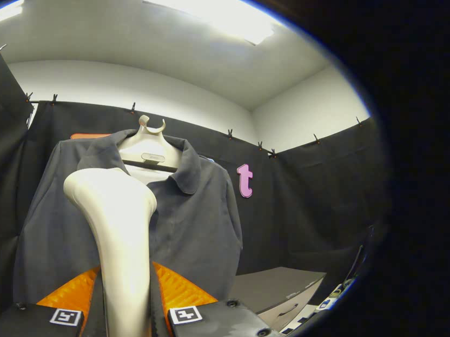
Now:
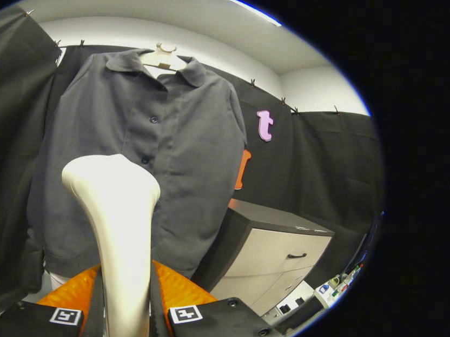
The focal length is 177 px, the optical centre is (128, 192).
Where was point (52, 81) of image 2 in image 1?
[23, 148]
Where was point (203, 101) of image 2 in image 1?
[198, 214]
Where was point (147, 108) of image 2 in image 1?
hidden
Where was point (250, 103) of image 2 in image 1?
[229, 160]
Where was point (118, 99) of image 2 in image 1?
hidden
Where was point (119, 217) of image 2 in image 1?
moved
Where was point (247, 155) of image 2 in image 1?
hidden
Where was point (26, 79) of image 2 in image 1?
out of view
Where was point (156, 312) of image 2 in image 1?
on the gripper
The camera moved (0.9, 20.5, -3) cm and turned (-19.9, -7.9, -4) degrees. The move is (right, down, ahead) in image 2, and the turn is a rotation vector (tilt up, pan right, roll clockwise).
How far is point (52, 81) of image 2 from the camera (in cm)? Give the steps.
In image 1: (23, 148)
Lens distortion: too large to triangulate
Depth ≈ 97.0 cm
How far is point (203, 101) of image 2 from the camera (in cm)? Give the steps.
In image 1: (198, 214)
Lens distortion: too large to triangulate
Depth ≈ 35.9 cm
